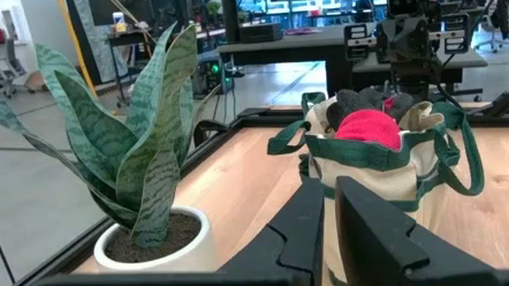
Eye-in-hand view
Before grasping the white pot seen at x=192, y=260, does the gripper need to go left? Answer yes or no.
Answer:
Yes
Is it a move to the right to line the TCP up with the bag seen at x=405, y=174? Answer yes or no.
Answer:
Yes
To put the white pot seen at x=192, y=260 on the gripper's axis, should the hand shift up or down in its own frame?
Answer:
Down
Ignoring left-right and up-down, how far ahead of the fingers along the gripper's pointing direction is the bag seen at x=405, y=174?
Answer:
0.15 meters
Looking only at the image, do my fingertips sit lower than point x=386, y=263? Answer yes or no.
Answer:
No
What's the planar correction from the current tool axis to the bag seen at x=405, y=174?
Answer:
Right: 0.08 meters, down: 0.07 meters
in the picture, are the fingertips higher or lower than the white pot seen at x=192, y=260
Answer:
Higher
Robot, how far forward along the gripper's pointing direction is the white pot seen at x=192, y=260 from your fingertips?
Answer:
0.14 meters
